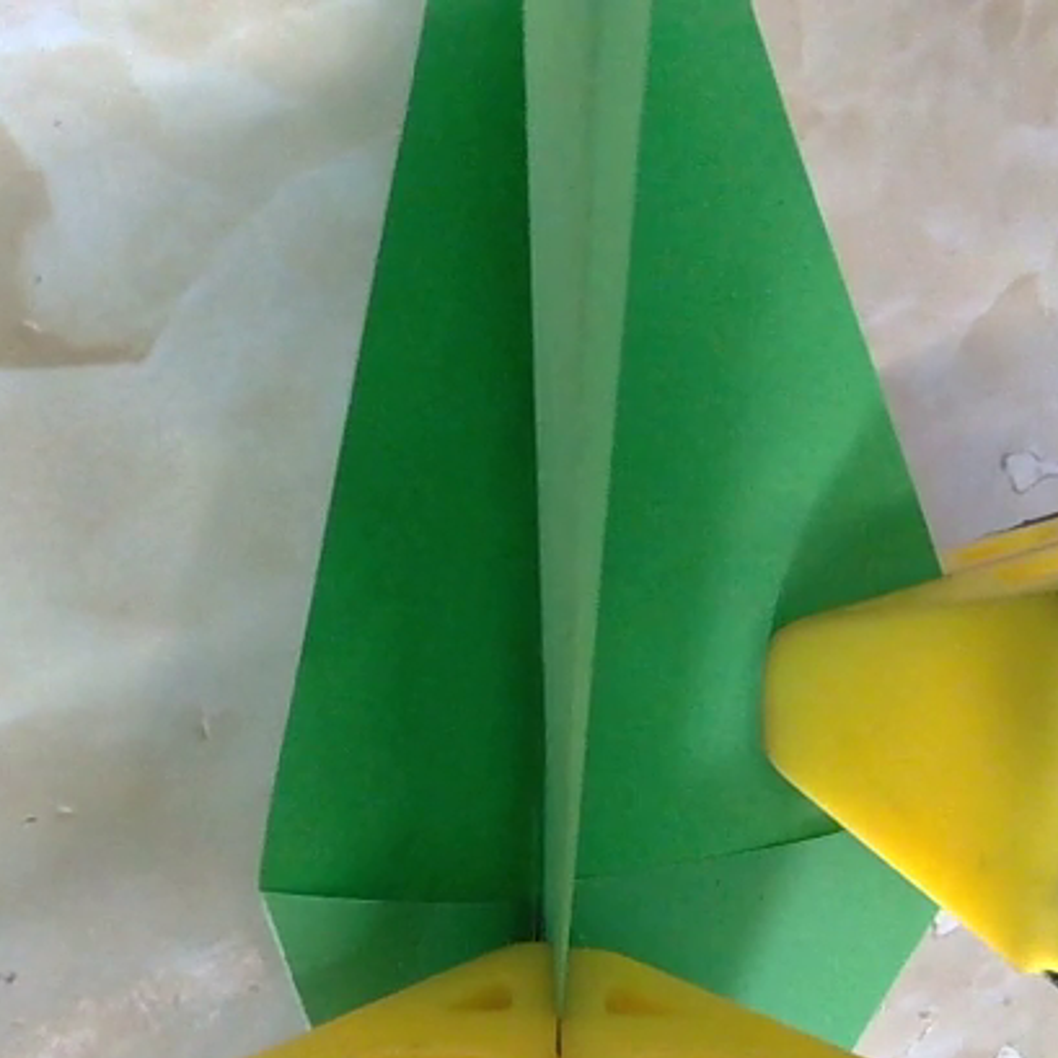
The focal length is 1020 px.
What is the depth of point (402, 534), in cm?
11.0
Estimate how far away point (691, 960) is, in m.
0.110
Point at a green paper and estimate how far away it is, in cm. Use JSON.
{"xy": [353, 950], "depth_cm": 11.2}
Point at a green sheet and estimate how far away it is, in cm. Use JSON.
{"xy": [513, 679], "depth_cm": 10.9}
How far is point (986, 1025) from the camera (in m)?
0.188
